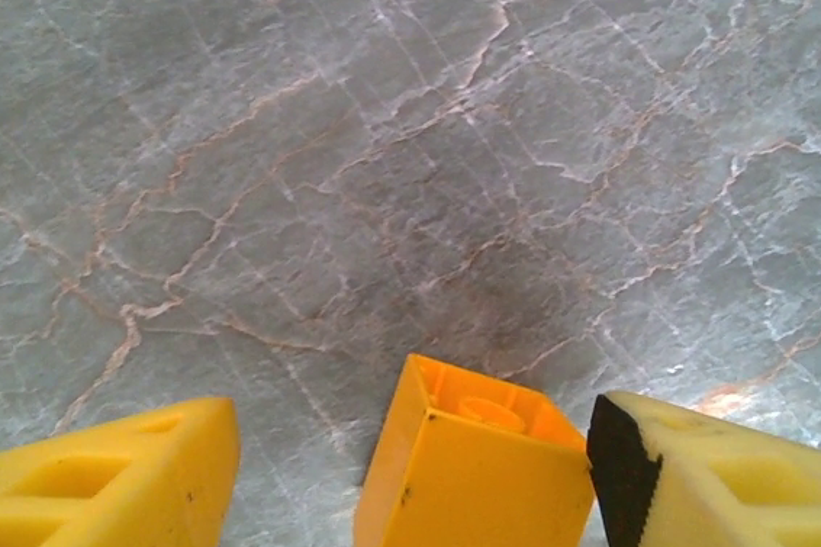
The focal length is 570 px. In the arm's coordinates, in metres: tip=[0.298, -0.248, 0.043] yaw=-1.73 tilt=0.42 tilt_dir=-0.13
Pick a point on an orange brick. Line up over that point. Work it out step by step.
Orange brick: pixel (472, 473)
Spot straight below the gripper: (406, 421)
Gap right in the picture ≈ 0.010 m
Gap up in the picture ≈ -0.007 m
Picture right, in the arm's axes = (cos(yaw), sin(yaw)) = (cos(-1.73), sin(-1.73)) = (-0.159, -0.987)
Picture up, in the arm's axes = (-sin(yaw), cos(yaw)) = (0.987, -0.159)
Move = gap right × picture right + gap up × picture up = 0.010 × (-0.159, -0.987) + (-0.007) × (0.987, -0.159) = (-0.008, -0.009) m
Goal = tip + move = (0.298, -0.248) + (-0.008, -0.009) = (0.290, -0.257) m
Length of the move = √((-0.008)² + (-0.009)²) = 0.012 m
Lined up already (within 0.02 m)? 0.012 < 0.02, so yes
